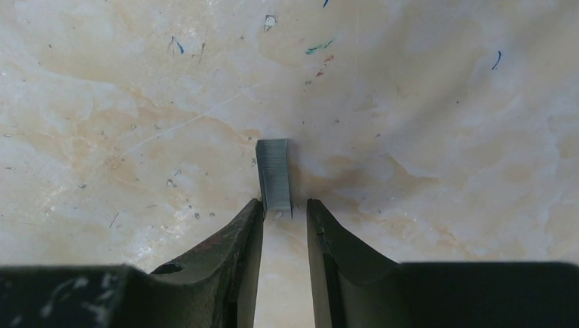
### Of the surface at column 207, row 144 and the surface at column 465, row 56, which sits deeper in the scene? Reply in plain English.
The more distant is the surface at column 207, row 144.

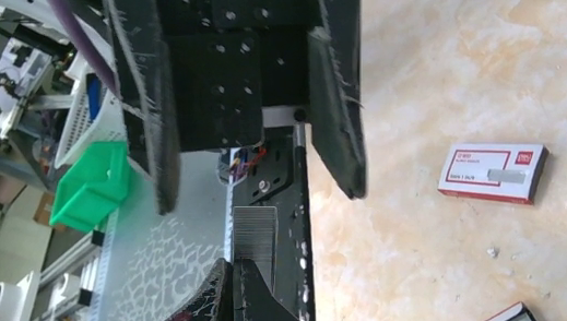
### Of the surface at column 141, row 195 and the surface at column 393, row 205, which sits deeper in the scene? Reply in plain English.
The more distant is the surface at column 141, row 195.

